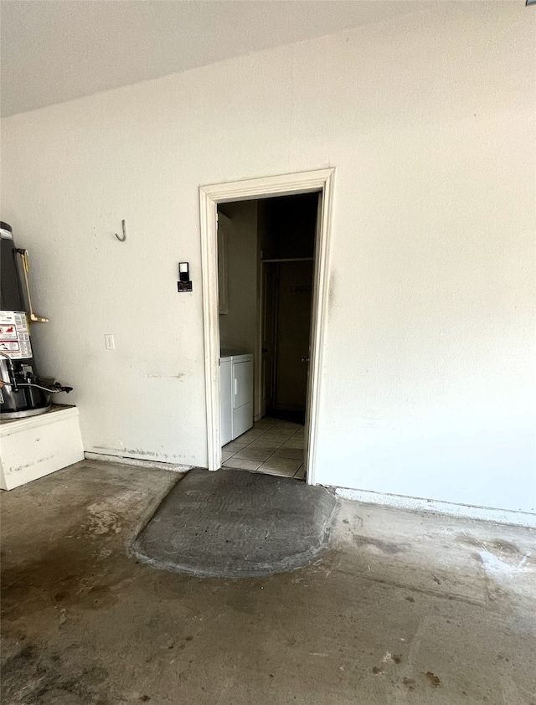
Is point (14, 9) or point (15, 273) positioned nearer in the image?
point (14, 9)

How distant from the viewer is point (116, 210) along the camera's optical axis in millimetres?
2113

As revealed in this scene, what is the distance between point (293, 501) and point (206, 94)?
9.04ft

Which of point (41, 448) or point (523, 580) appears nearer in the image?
point (523, 580)

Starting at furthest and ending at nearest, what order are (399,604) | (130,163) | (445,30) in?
(130,163)
(445,30)
(399,604)

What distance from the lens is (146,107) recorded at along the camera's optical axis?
195 centimetres

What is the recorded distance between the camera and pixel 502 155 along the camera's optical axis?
146 cm

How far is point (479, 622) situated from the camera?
1124mm

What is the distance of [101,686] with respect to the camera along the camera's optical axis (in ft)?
2.98

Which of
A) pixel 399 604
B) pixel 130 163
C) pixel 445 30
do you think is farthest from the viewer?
pixel 130 163

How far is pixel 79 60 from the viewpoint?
1.76m

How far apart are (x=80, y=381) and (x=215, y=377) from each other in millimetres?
1307

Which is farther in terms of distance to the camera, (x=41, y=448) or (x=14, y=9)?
(x=41, y=448)

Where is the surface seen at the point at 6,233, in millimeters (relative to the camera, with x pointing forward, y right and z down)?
(2117, -2012, -917)

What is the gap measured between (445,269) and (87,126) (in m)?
2.74

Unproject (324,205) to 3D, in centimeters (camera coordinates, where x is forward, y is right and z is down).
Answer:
(170, 35, -91)

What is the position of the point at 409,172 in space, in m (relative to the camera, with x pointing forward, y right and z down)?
(1.58, 0.81, -1.03)

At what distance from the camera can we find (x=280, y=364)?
4.12 meters

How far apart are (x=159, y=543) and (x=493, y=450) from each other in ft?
6.64

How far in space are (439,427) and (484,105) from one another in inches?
70.6

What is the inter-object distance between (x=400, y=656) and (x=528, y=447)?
1.33m

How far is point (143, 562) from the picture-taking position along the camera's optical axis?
1.42 metres

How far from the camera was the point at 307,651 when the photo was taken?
1016mm
